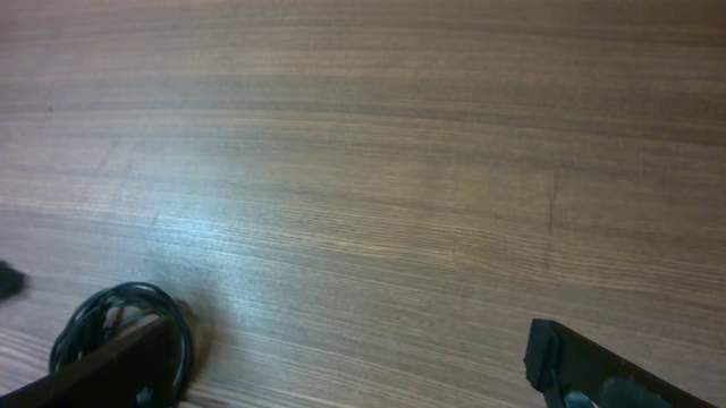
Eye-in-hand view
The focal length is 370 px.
Question: So how far away from us is the coil at column 119, row 323 in this picture?
Answer: Its depth is about 33.5 centimetres.

Question: So how far away from us is the point at column 110, row 99 in this picture?
Answer: Its depth is about 47.1 centimetres.

Question: So how far away from us is the point at column 382, row 265 in this picture?
Answer: Its depth is about 31.9 centimetres.

